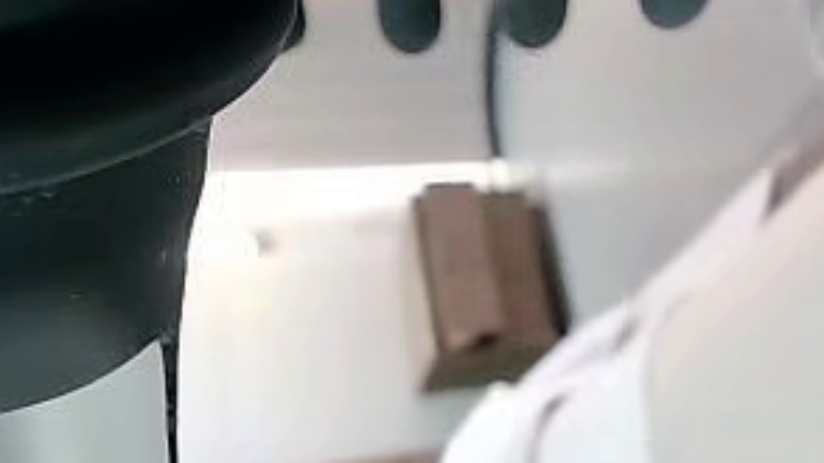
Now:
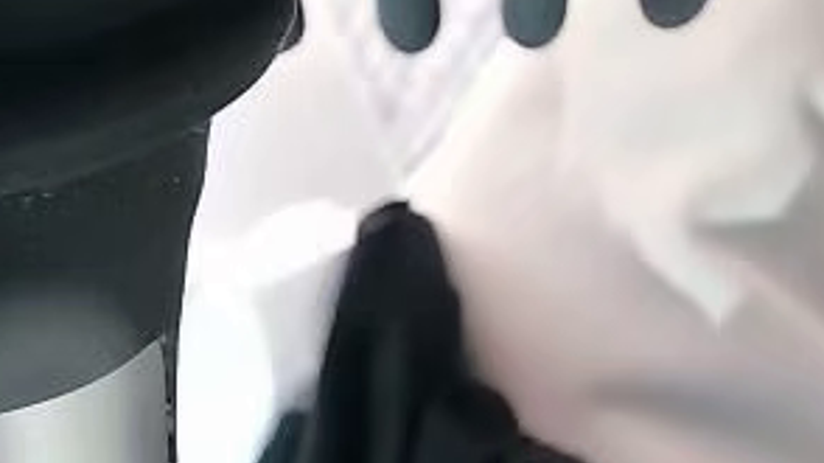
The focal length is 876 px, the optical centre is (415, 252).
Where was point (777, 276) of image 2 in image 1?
out of view
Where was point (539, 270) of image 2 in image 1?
out of view
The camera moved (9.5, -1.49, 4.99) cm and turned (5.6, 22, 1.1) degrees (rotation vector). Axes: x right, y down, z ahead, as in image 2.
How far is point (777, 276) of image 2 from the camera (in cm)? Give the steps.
In image 1: out of view, so can't triangulate
Depth by eye ≈ 38.5 cm
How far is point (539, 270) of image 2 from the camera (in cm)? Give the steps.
In image 1: out of view, so can't triangulate
Depth by eye ≈ 41.9 cm
